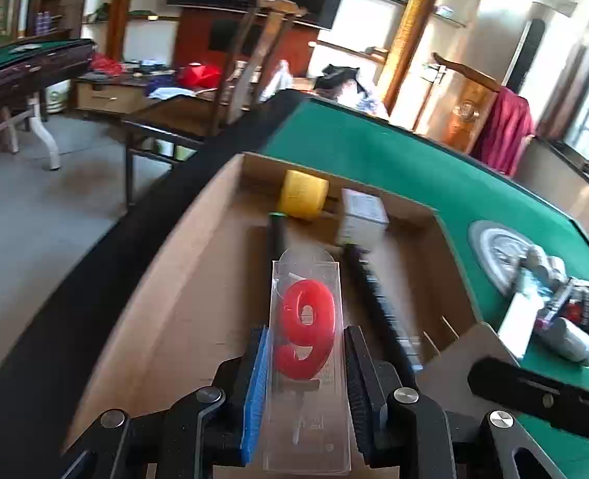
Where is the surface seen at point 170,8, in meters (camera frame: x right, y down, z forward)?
(-0.970, -1.816, 1.892)

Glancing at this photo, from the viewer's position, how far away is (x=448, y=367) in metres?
0.130

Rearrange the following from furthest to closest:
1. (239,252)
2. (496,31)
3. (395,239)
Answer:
(496,31)
(395,239)
(239,252)

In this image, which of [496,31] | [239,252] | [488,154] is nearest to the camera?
[239,252]

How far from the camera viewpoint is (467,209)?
0.445m

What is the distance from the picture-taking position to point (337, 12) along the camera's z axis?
5.655 feet

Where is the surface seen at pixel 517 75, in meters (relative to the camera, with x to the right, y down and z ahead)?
(1.360, -1.050, 1.447)

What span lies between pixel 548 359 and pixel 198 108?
1358 millimetres

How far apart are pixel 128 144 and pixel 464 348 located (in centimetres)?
129.4

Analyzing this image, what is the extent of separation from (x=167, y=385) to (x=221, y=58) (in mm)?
2508

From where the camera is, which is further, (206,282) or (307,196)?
(307,196)

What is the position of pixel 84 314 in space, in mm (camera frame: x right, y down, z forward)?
(-130, 43, 164)

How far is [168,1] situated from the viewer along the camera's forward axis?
69.54 inches

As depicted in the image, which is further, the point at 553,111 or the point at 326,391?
the point at 553,111

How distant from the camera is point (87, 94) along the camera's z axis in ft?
6.332

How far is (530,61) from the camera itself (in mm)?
1332

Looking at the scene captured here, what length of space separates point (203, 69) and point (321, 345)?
2.269 m

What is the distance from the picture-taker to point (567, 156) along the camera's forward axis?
4.700 feet

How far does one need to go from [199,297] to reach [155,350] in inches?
1.87

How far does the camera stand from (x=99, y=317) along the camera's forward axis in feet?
0.547

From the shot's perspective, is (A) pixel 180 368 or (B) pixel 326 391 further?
(A) pixel 180 368

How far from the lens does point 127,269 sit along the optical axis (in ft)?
0.655

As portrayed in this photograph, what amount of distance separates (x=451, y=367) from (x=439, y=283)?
136 mm
